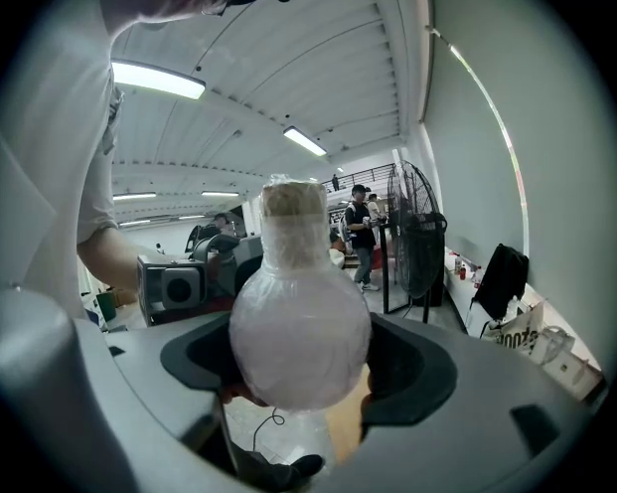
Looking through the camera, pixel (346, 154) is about 12.4ft away.
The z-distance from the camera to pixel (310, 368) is 0.2ft.
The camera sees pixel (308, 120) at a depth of 7.3ft.
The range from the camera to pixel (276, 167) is 13.5ft.
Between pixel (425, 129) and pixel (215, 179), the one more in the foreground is pixel (425, 129).
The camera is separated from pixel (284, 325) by 0.2ft.
